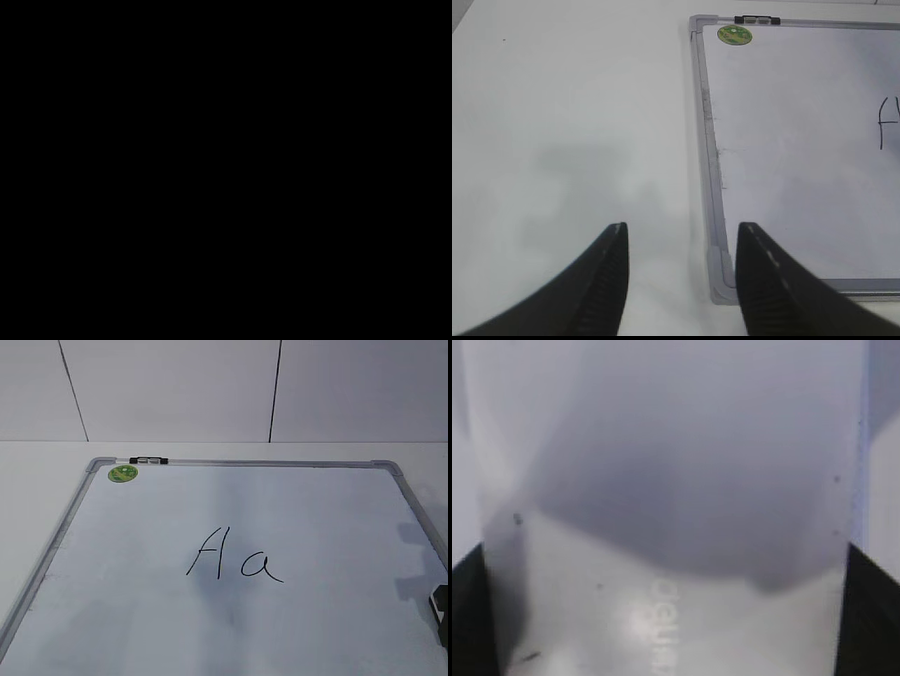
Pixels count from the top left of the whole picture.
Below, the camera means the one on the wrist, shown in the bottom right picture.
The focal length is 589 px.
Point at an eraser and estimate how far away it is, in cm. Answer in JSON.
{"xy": [660, 421], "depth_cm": 9.5}
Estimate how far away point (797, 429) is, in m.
0.096
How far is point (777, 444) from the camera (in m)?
0.097
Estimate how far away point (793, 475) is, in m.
0.098
